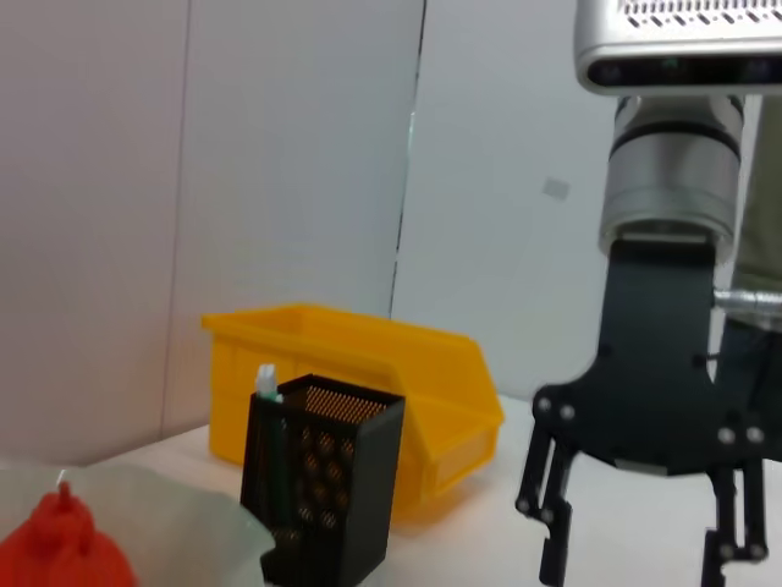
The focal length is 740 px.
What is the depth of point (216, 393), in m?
0.605
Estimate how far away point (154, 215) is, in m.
0.611
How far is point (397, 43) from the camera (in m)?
0.904
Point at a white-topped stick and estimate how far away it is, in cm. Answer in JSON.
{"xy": [265, 385], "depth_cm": 42.9}
